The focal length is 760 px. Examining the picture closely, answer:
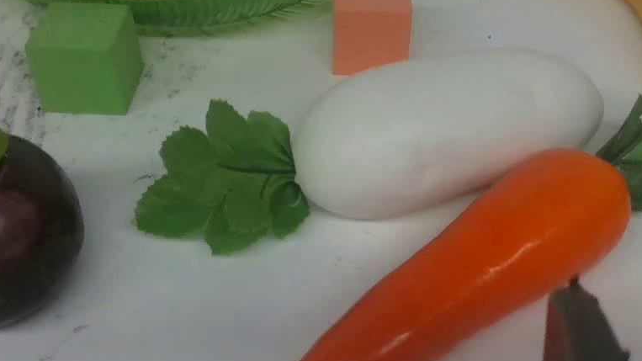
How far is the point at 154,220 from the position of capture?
26.6 cm

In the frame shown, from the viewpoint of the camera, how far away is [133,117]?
0.333 metres

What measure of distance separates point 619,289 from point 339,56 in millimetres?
158

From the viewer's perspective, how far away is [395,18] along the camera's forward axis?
0.331m

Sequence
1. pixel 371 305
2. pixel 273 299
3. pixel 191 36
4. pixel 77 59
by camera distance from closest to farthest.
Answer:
pixel 371 305 < pixel 273 299 < pixel 77 59 < pixel 191 36

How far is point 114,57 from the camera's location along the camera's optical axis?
315mm

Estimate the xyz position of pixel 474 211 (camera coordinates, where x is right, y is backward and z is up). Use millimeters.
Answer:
(51, -253, -10)

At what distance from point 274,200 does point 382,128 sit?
0.151ft

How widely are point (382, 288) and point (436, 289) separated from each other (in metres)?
0.017

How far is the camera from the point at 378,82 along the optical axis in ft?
0.894

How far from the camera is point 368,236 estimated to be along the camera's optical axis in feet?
0.930

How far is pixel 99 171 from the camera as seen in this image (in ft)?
1.017

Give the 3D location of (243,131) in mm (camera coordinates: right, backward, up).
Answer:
(-27, -267, 17)

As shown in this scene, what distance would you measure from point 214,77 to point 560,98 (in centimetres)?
15.7

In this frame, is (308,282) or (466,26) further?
(466,26)

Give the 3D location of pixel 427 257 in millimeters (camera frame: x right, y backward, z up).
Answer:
(34, -243, -25)

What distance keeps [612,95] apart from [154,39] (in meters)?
0.218

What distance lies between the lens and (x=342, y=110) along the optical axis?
26.7 cm

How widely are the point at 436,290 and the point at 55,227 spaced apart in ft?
0.392

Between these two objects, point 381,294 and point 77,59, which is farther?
point 77,59

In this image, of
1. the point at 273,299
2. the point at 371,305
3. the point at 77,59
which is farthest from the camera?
the point at 77,59

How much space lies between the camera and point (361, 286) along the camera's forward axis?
26.8 cm
